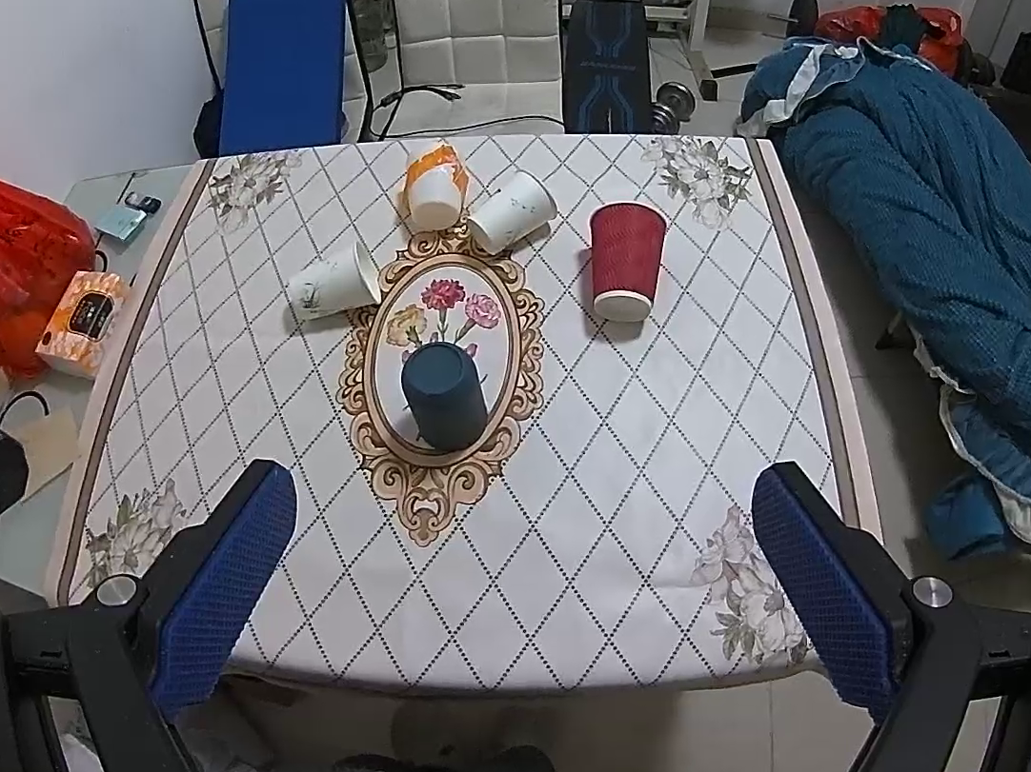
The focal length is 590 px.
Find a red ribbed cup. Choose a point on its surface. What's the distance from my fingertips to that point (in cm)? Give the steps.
Where the fingertips would meet: at (525, 463), depth: about 12.9 cm
Red ribbed cup: at (625, 261), depth: about 63.6 cm
Forward = object depth - fingertip depth = 63.6 - 12.9 = 50.7 cm
Right of the fingertips: about 11.4 cm
Down from the fingertips: about -8.1 cm
Straight-line distance = sqrt(forward^2 + right^2 + down^2) = sqrt(50.7^2 + 11.4^2 + (-8.1)^2) = 52.6 cm
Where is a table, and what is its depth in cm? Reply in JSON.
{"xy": [620, 417], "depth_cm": 60.5}
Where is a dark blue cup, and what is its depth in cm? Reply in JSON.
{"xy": [443, 397], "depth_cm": 52.1}
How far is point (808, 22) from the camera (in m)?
2.02
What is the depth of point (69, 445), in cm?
58.1
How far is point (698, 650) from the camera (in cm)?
46.6
